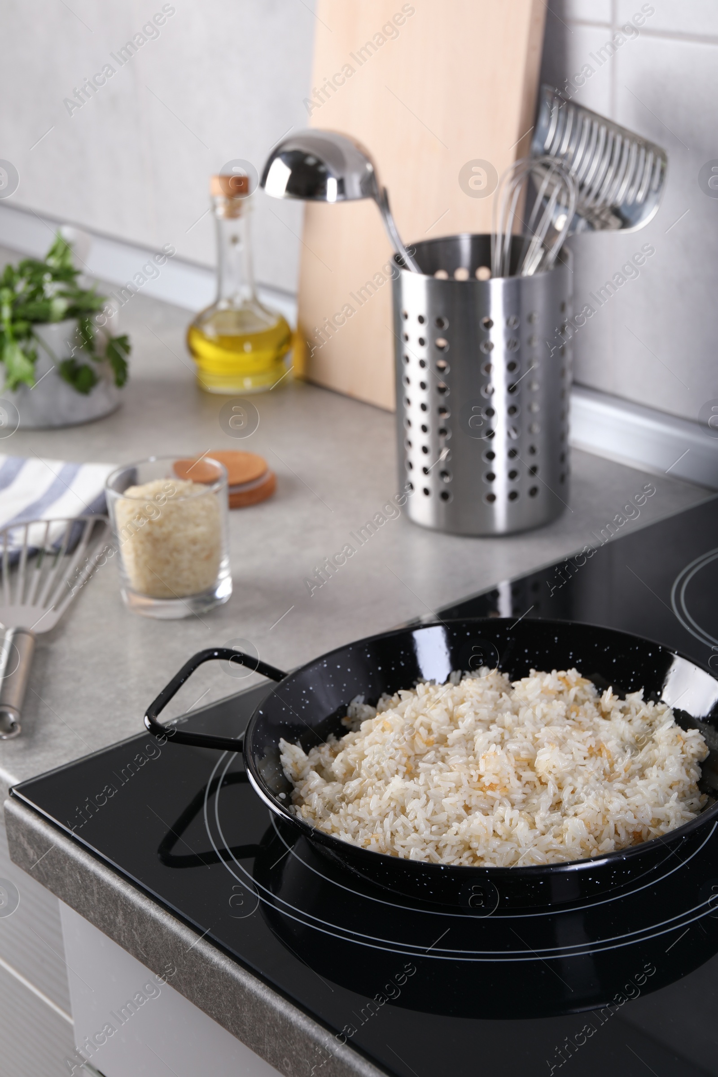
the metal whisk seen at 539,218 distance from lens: 4.1 ft.
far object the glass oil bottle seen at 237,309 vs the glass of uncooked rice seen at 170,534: The glass oil bottle.
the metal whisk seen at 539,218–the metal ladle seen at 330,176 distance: 0.7 ft.
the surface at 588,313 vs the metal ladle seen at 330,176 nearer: The metal ladle seen at 330,176.
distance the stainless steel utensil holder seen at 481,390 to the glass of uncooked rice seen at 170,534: 0.7 ft.
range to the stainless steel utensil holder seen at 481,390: 3.7 ft.
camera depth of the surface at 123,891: 2.9 ft.
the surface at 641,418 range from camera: 4.1 ft.
